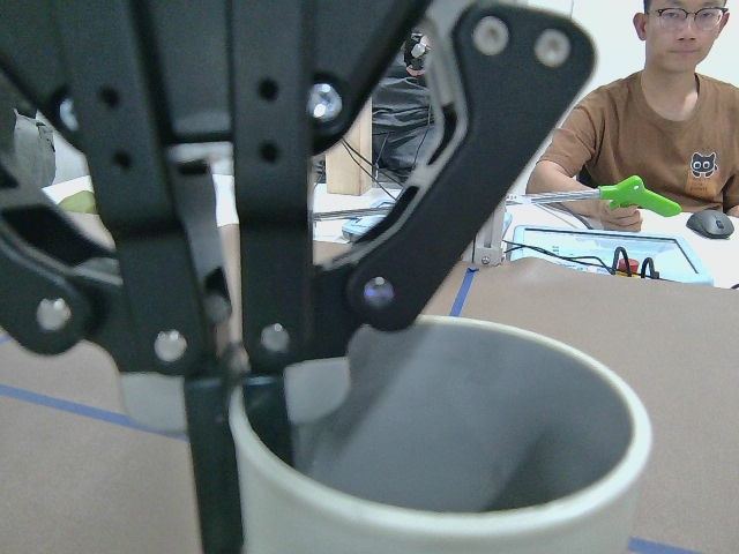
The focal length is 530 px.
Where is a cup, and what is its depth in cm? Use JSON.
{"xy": [478, 438], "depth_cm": 15.0}
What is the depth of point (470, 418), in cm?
15.1
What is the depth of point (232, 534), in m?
0.11
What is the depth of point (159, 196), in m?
0.09
